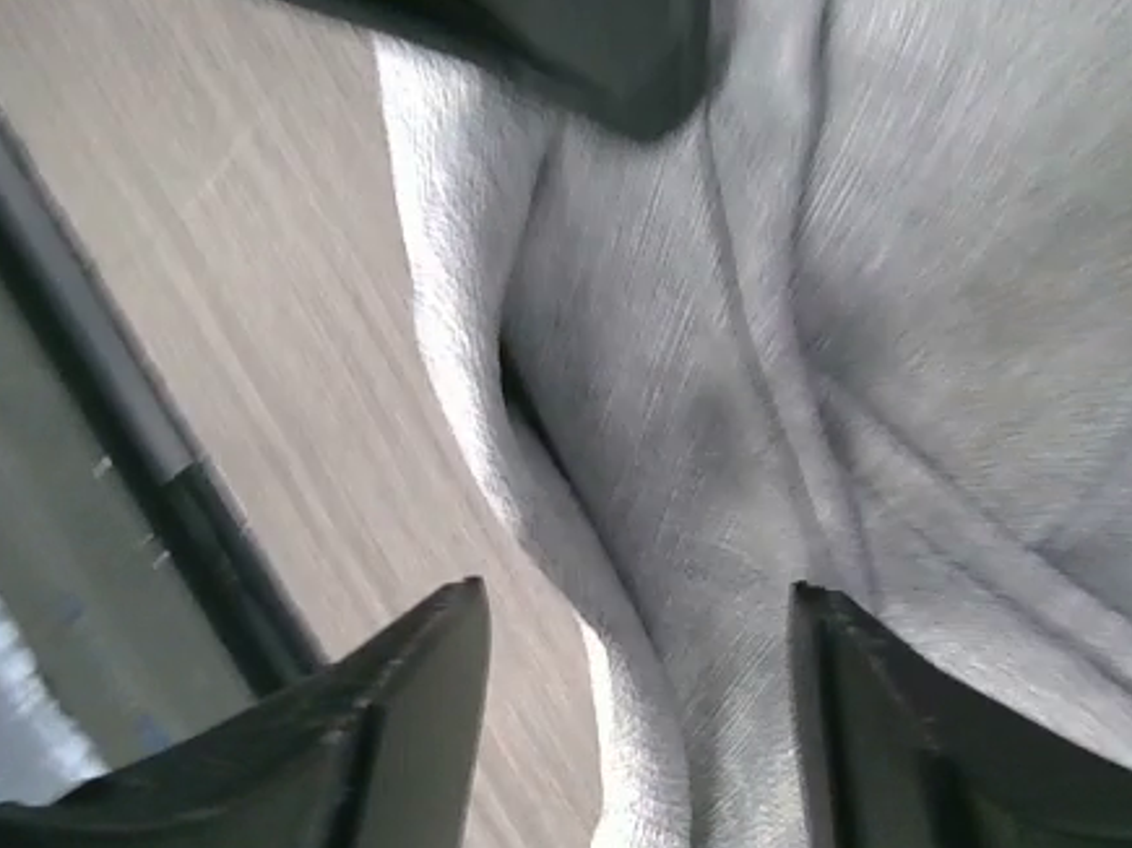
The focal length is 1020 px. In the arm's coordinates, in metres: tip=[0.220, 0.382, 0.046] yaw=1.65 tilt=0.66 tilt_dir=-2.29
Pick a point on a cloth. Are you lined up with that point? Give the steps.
Cloth: at (1037, 310)
Going straight down, the gripper lands at: (729, 525)
Gap right in the image ≈ 0.046 m
Gap up in the image ≈ 0.044 m
Image right, in the arm's axes = (cos(yaw), sin(yaw)) = (cos(1.65), sin(1.65)) = (-0.079, 0.997)
Image up, in the arm's axes = (-sin(yaw), cos(yaw)) = (-0.997, -0.079)
Move = gap right × image right + gap up × image up = 0.046 × (-0.079, 0.997) + 0.044 × (-0.997, -0.079) = (-0.048, 0.042) m
Goal = tip + move = (0.220, 0.382) + (-0.048, 0.042) = (0.172, 0.424) m
Distance to move = √((-0.048)² + 0.042²) = 0.064 m
Lined up (within 0.02 m)? 0.064 ≥ 0.02, so no
